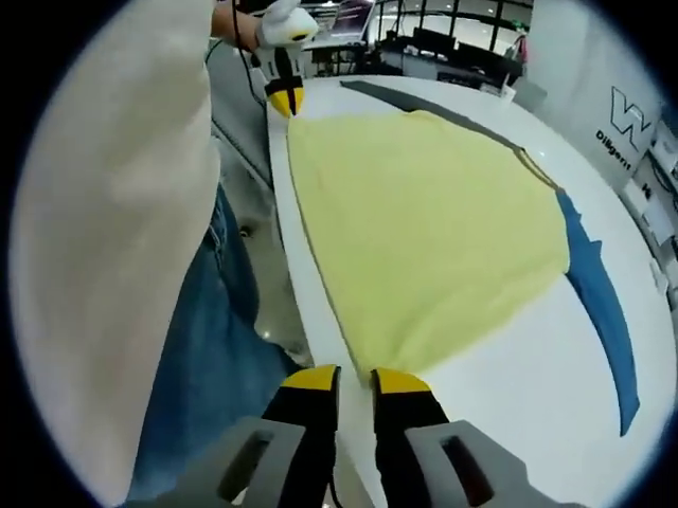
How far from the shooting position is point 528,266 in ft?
0.42

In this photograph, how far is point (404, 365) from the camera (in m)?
0.10

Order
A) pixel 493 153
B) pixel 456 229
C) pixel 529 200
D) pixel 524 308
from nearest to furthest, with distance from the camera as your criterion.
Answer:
pixel 524 308 < pixel 456 229 < pixel 529 200 < pixel 493 153

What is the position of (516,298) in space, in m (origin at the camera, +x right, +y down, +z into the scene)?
(0.105, 0.022, 0.114)

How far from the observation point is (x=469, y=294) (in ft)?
0.38

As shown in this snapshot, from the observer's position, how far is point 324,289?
0.12 metres

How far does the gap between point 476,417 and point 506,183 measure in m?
0.21

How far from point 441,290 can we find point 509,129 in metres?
0.43

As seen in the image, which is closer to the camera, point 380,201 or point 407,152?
point 380,201

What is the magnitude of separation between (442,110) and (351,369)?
15.53 inches

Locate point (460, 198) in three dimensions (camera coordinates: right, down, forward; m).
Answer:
(0.087, -0.053, 0.160)

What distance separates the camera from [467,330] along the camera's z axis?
10.5cm

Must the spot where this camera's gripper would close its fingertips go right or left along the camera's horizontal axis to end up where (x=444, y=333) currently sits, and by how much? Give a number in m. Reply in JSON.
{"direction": "right", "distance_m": 0.036}

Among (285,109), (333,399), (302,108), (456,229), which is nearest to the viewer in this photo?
(333,399)

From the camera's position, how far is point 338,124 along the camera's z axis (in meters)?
0.23

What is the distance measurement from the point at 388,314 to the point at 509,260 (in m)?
0.10

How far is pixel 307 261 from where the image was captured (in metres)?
0.13

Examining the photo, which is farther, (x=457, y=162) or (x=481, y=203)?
(x=457, y=162)

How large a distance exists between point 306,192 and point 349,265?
7.1cm

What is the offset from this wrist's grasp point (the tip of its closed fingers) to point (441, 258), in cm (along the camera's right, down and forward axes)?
(4.3, -5.9, 0.1)

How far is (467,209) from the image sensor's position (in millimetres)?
154

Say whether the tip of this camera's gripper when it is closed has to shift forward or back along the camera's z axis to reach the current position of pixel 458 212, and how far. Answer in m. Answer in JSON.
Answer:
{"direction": "forward", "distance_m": 0.023}

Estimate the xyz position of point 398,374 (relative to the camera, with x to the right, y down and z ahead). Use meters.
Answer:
(0.022, 0.050, 0.093)

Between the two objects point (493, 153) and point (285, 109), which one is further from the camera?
point (285, 109)

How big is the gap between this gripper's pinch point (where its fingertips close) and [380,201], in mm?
104

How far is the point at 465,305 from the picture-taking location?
4.43 inches

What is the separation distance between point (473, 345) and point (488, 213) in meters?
0.11
